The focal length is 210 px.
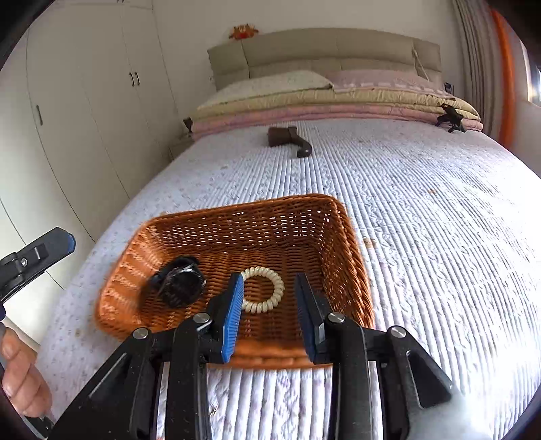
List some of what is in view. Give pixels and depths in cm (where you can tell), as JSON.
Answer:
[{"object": "brown wicker basket", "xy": [342, 244], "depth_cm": 18.2}, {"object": "dark wooden brush", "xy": [291, 139], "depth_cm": 62.2}, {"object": "cream coil bracelet", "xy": [262, 291]}, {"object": "black watch", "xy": [179, 281], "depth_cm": 19.7}]

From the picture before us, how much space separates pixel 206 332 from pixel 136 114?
1.68m

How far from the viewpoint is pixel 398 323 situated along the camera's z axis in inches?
6.47

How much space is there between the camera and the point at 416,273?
0.20m

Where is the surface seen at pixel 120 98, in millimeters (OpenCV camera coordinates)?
(-1028, -879, 958)

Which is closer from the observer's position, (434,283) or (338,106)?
(434,283)

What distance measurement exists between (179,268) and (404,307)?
9.63 inches

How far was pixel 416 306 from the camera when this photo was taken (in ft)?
0.56

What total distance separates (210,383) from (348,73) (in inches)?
50.92

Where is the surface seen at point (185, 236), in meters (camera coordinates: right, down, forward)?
(-0.122, 0.015, 0.286)

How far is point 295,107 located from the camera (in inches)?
34.17

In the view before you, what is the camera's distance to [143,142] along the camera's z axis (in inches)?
49.76

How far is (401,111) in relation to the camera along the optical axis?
29.95 inches

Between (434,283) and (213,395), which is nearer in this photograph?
(213,395)

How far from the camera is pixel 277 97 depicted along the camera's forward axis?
86.8 cm

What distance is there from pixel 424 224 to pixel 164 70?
83.83 inches

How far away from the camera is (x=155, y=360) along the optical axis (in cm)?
5.8
